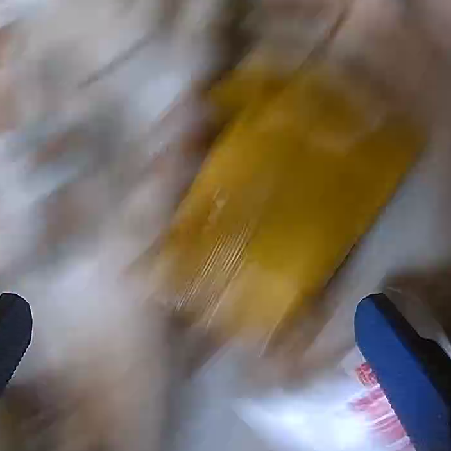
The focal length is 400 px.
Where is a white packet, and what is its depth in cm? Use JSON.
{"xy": [309, 435], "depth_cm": 12.2}
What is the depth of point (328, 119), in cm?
11.8
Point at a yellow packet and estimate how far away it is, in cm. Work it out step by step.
Position in the image: (283, 191)
Opposite edges: (206, 157), (349, 252)
Apparent size = √((349 - 206)² + (252 - 157)²) = 172 px
Real size ≈ 5.5 cm
Depth = focal length × real size / apparent size = 400 × 5.5 / 172 = 12.8 cm
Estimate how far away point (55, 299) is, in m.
0.235
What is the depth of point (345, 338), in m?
0.117
